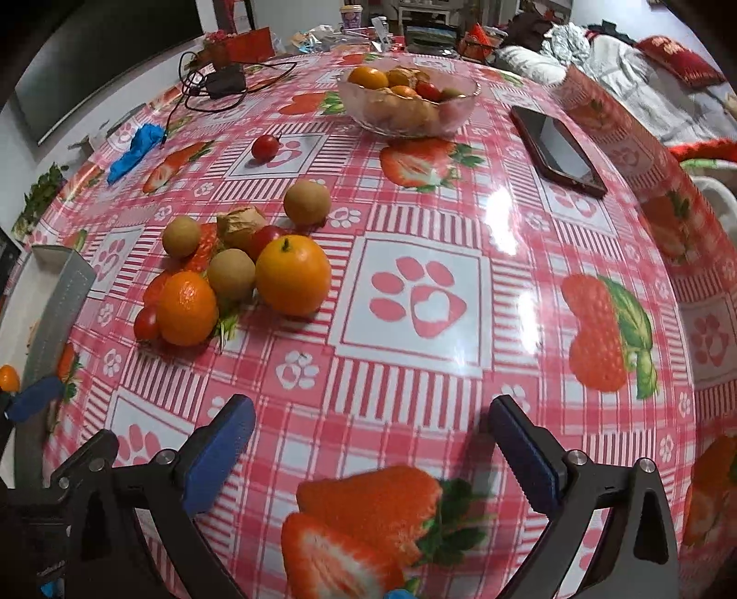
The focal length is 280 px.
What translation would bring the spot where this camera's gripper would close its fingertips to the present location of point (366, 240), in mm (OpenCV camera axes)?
(-4, -77, 22)

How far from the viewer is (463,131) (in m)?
0.21

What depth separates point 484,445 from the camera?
104mm

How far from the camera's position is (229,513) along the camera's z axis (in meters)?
0.09

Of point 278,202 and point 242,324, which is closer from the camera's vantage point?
point 242,324

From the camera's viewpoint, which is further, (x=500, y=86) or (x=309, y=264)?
(x=500, y=86)

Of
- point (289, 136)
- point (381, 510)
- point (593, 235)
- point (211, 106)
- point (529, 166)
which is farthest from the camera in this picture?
point (211, 106)

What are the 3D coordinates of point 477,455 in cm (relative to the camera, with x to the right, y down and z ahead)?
(4.4, 5.8, 10.2)

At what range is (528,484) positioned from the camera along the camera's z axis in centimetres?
6.9

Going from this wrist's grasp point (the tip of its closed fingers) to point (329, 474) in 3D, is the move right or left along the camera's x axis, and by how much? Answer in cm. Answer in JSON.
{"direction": "left", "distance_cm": 1.8}

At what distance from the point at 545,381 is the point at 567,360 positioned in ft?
0.06

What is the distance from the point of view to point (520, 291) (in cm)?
13.6

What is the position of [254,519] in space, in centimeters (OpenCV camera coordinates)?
(-4.9, 8.6, 8.9)

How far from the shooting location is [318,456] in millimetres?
103

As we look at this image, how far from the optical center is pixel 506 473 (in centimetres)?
9.7

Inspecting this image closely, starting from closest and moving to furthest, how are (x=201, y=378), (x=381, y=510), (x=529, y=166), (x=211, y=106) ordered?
1. (x=381, y=510)
2. (x=201, y=378)
3. (x=529, y=166)
4. (x=211, y=106)

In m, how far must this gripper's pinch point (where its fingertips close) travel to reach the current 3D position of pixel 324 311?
0.04

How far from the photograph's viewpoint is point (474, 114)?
23.6 cm

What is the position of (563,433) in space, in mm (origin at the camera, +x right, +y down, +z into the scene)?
(90, 55, 102)

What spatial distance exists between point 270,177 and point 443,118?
0.14m

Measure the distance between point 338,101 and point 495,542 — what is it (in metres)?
0.38

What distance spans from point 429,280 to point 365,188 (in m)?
0.08

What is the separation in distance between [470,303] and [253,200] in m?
0.15

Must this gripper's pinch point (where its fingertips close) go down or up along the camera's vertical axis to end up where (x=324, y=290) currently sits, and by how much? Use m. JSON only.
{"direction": "up", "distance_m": 0.047}

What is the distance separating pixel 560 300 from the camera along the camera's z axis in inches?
5.25

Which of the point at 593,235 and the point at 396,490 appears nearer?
the point at 396,490

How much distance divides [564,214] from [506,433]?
0.554 ft
